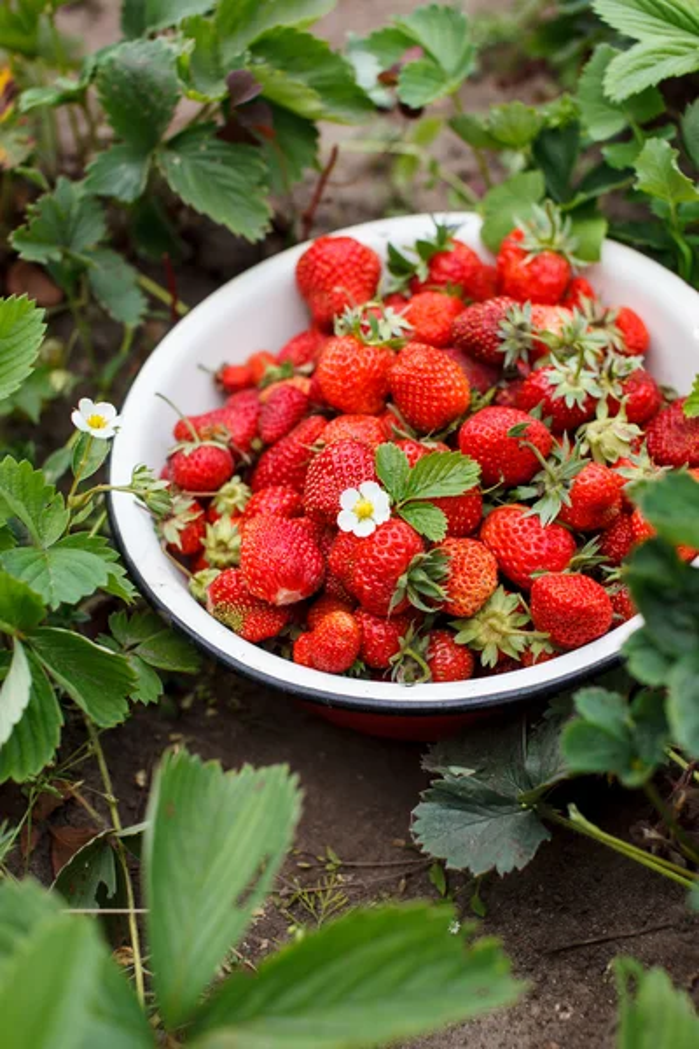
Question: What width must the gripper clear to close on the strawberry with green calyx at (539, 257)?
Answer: 3.1 centimeters

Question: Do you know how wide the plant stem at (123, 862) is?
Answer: 0.3 centimeters

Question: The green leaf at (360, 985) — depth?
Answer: 48.1 centimeters

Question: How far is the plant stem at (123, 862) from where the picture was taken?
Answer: 63.8 centimeters

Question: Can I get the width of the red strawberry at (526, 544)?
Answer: 2.4 centimeters

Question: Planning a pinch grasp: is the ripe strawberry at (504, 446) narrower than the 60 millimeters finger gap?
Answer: yes

